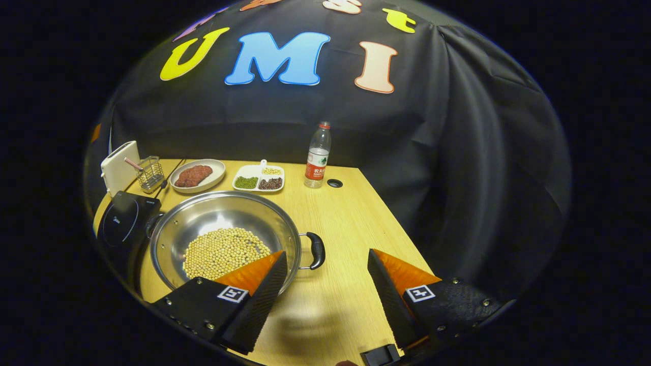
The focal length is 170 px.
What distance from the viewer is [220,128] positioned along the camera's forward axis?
0.497 m

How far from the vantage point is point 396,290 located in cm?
7.5

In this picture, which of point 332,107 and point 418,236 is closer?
point 332,107

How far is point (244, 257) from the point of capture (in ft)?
0.795

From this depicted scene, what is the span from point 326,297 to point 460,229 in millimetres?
495

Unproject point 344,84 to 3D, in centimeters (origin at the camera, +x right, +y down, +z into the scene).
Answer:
(6.3, -42.0, 48.6)

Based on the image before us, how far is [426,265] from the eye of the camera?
10.72 inches

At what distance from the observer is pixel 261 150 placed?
58.9 centimetres

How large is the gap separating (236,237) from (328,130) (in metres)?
0.379

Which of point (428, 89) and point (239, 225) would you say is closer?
point (239, 225)

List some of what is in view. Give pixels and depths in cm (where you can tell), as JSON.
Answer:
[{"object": "small wire basket", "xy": [150, 172]}, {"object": "wooden table", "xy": [351, 223], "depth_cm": 38.7}, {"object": "bottle", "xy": [317, 155], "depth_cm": 45.5}, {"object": "pot", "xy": [224, 239], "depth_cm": 26.1}, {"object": "toaster", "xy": [120, 166]}, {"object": "induction cooktop", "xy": [124, 223]}]

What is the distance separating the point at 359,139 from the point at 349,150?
0.070m

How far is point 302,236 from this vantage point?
1.091 feet

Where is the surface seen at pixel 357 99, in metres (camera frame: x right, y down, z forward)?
(0.114, -0.367, 0.525)

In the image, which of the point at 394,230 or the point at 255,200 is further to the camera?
the point at 394,230

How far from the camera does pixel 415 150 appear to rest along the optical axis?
24.74 inches

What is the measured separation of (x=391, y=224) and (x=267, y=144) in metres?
0.529

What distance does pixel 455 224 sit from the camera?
42.6 centimetres
